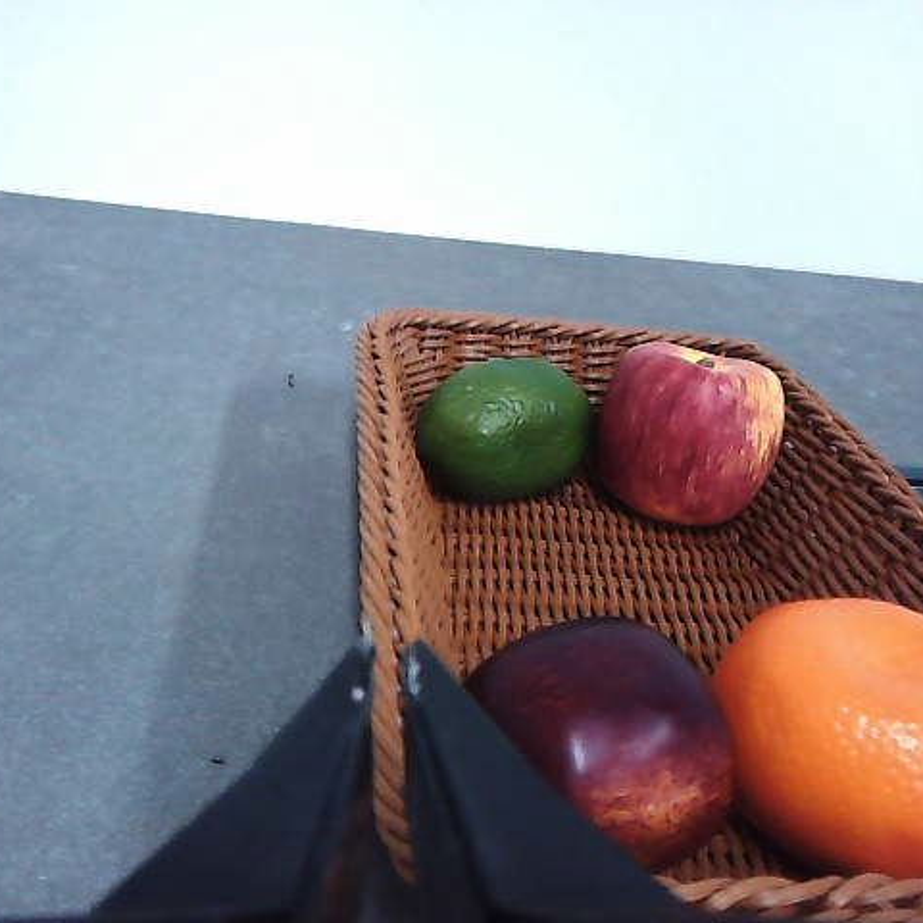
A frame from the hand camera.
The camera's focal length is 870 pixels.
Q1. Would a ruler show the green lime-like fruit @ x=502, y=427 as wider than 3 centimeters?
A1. Yes.

